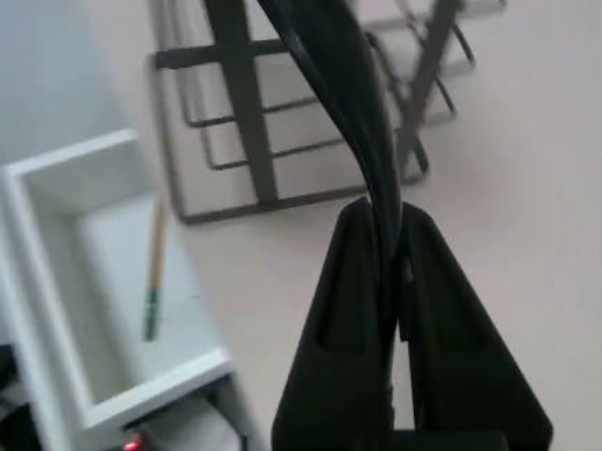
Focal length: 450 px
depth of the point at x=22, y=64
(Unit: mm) It's about 1209 mm away.
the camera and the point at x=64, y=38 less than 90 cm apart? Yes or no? no
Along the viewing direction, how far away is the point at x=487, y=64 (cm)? I'd say 32.5 cm.
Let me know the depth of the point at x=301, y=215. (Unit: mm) Somewhere near 270 mm.
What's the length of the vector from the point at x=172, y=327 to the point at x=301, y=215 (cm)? They're about 45.3 cm apart.
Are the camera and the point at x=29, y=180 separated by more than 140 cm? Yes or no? no
